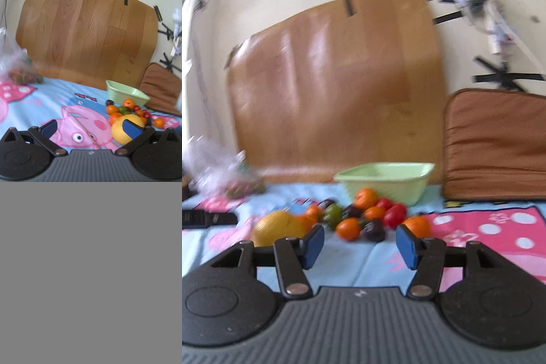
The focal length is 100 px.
Q: Which sits further from the lens, the big round yellow citrus at (118, 130) or the cartoon-pig printed cloth at (35, 103)?
A: cartoon-pig printed cloth
Q: Is point (135, 100) at a shallower depth than point (28, 45)? Reply YES or NO.
A: YES
Q: I'd like the distance from the camera to point (48, 56). Report lengths in centimetres. Digits only.
A: 48.2
Q: What depth does the camera see point (93, 112) at in centimetres? Digits only.
A: 27.7
Q: Is the camera more than 20 centimetres away from point (21, 86)? Reply YES or NO.
A: YES
Q: Range to point (62, 120) in centimetres? Digits only.
A: 21.1
Q: depth from camera for point (160, 37)
Report lengths in centimetres. Digits only.
A: 43.8
